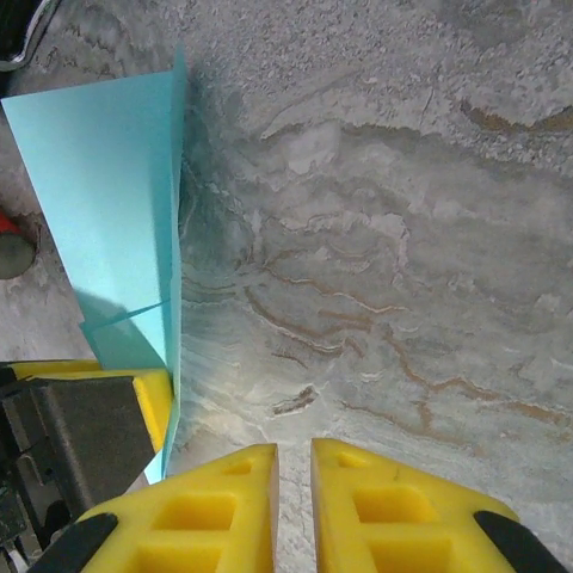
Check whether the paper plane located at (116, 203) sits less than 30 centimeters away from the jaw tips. Yes
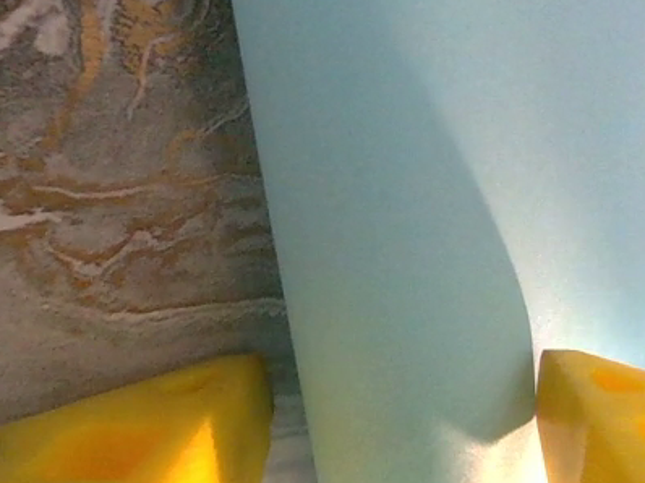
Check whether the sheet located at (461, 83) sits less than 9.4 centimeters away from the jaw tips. Yes
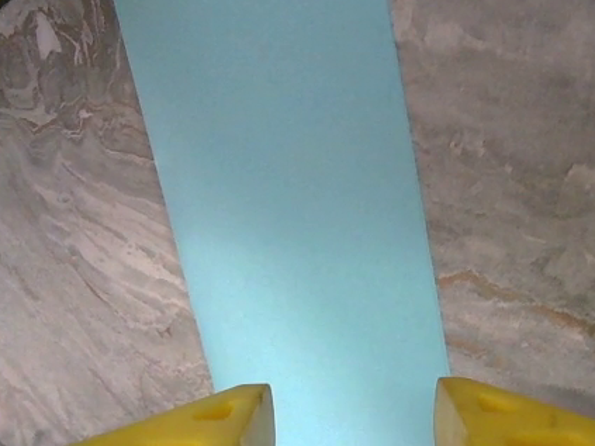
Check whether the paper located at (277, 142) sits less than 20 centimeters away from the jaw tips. Yes
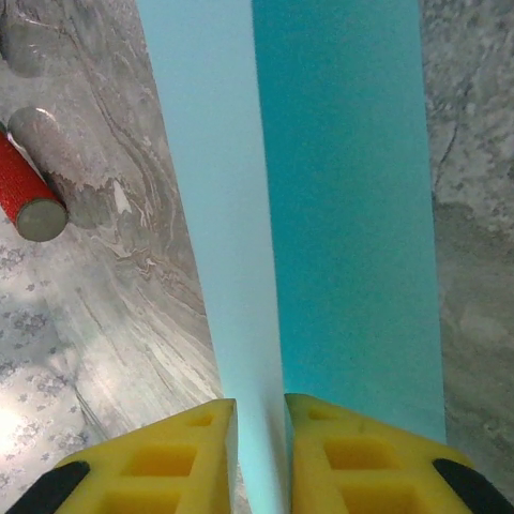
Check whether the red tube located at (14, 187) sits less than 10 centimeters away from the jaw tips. No
